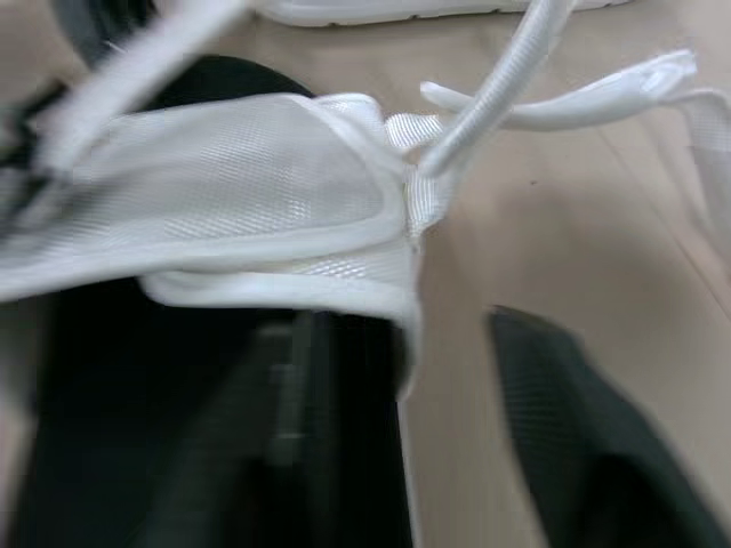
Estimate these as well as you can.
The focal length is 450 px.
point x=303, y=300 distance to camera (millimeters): 91
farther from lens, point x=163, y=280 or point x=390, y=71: point x=390, y=71
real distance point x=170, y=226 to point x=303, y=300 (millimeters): 35
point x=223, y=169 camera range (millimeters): 112
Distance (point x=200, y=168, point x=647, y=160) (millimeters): 186
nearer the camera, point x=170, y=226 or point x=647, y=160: point x=170, y=226
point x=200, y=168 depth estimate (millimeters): 112
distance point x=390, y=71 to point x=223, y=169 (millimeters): 125
